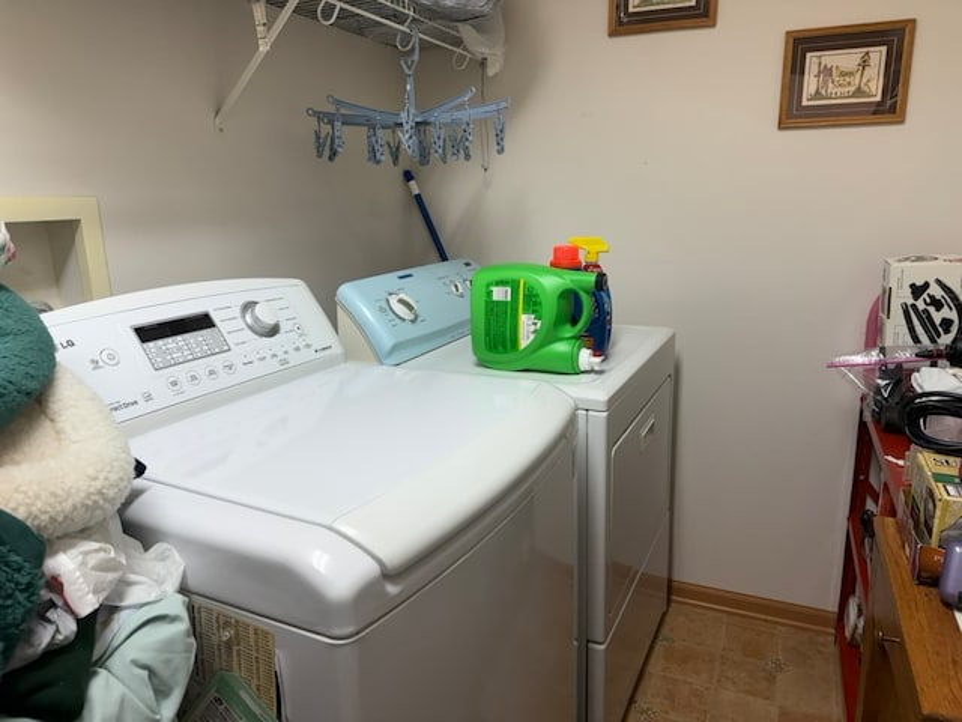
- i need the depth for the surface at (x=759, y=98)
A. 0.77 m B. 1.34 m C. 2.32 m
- C
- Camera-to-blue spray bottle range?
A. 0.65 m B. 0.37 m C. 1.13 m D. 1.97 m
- D
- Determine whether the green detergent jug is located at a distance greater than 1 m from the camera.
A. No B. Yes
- B
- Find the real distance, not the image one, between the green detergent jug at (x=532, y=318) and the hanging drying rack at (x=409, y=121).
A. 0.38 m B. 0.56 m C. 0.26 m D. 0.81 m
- B
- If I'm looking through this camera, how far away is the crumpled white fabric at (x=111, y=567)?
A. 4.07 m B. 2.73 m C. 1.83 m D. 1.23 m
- D
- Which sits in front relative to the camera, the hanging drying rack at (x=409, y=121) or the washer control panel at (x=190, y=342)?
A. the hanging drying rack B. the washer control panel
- B
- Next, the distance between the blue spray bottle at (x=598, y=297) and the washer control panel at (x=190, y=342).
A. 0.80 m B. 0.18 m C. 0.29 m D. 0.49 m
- A
